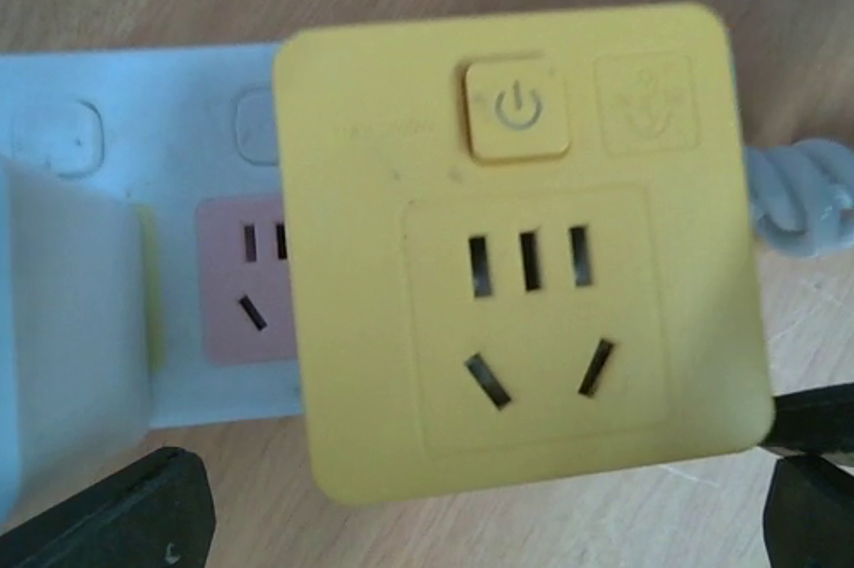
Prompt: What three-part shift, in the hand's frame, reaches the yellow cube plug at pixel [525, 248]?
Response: Right 0.004 metres, up 0.036 metres and forward 0.005 metres.

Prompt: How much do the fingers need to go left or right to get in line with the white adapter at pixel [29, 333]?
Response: Left 0.059 metres.

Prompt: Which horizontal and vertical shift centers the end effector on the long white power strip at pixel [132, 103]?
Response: Left 0.073 metres and up 0.040 metres.

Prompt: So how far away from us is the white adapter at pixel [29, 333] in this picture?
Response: Around 0.085 metres.

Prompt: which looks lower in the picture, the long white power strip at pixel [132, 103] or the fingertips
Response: The fingertips.

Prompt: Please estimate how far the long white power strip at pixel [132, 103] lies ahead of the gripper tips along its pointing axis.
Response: Around 0.061 metres.

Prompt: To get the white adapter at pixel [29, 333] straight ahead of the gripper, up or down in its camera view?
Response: Up.

